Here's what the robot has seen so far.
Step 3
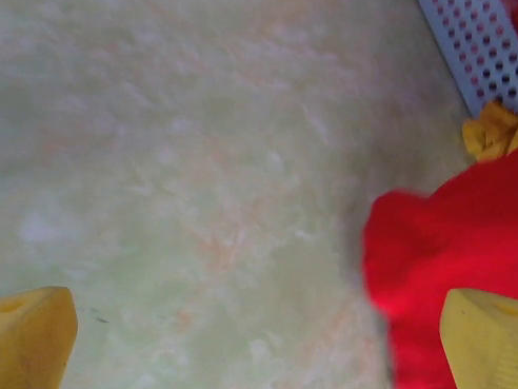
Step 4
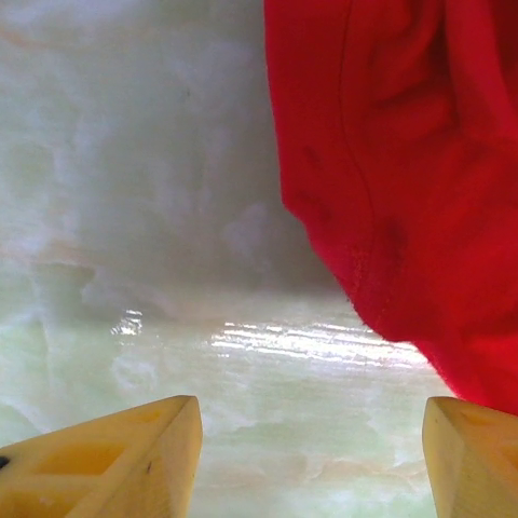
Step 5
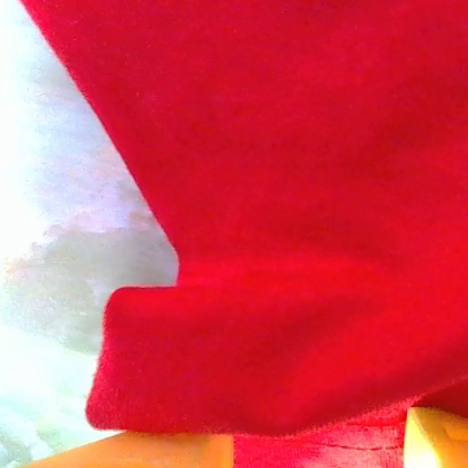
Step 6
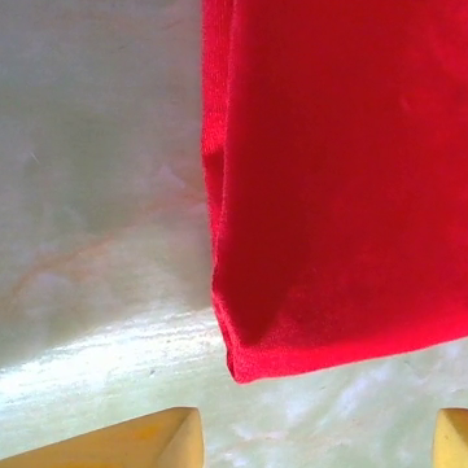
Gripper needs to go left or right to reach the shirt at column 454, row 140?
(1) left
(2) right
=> (2)
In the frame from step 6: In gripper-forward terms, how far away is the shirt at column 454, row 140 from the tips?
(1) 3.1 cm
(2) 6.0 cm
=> (2)
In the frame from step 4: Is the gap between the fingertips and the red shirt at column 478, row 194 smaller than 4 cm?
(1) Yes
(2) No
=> (2)
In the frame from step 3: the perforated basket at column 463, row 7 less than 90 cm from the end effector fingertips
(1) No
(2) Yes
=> (2)
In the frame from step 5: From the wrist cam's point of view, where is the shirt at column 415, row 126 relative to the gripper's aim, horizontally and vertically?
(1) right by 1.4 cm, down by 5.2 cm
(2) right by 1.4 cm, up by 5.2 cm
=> (2)
